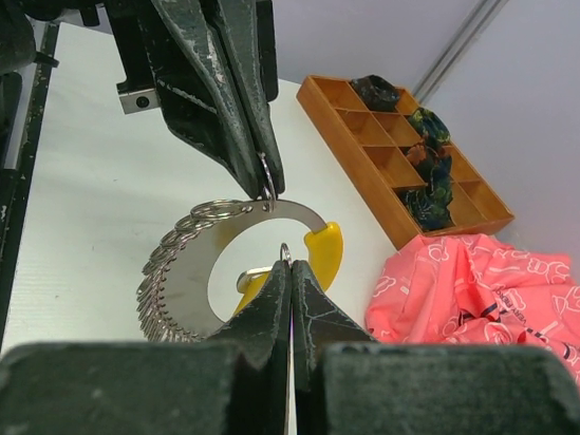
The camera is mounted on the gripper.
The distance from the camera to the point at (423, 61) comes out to 86 centimeters.
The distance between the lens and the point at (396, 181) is 66 centimeters.
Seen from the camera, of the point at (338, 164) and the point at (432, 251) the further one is the point at (338, 164).
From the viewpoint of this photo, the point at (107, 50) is 59 centimeters away.
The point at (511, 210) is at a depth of 72 centimeters.
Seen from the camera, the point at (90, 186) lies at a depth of 44 centimeters.
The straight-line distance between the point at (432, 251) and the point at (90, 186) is 39 centimeters.
